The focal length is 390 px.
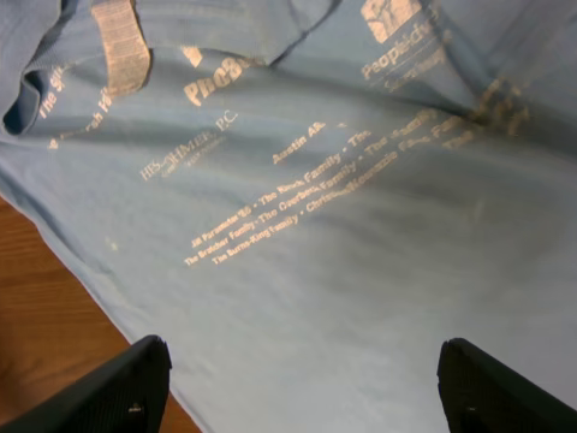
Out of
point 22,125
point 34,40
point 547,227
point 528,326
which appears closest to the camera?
point 547,227

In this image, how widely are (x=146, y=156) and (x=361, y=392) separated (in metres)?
0.209

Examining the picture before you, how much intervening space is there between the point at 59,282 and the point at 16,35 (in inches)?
7.41

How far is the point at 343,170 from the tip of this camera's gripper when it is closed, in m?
0.124

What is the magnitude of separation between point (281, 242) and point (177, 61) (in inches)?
4.54

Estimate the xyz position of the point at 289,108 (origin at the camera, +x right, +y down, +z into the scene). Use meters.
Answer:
(0.001, -0.055, 0.198)

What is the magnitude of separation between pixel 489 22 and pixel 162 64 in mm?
161

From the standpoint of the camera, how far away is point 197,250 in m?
0.260

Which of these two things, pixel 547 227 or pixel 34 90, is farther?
pixel 34 90

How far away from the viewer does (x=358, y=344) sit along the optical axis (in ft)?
0.807

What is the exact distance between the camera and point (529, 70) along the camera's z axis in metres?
0.155

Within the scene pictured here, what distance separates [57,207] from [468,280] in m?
0.283

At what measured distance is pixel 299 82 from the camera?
0.191 meters

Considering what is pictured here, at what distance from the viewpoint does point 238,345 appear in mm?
286

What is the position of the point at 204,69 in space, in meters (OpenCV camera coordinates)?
(-0.044, -0.077, 0.205)

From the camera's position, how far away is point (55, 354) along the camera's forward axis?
0.379 meters

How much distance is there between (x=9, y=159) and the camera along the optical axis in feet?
0.944

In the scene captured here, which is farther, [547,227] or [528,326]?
[528,326]

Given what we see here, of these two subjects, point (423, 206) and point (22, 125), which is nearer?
point (423, 206)

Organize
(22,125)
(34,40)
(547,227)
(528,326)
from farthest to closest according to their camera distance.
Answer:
(22,125) > (34,40) > (528,326) > (547,227)

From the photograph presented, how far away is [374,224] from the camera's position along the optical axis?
8.17 inches

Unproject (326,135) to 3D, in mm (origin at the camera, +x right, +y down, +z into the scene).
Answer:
(19, -41, 197)

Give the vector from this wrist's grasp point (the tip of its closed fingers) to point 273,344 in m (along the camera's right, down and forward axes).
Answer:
(-0.014, 0.055, 0.178)

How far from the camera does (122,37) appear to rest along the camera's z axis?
0.705 ft

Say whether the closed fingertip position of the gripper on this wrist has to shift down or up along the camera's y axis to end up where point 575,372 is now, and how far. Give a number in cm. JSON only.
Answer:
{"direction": "down", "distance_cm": 4.9}

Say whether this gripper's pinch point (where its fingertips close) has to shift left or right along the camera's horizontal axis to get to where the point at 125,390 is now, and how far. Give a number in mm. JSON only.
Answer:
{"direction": "left", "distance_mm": 34}

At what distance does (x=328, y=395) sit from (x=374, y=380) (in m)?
0.039
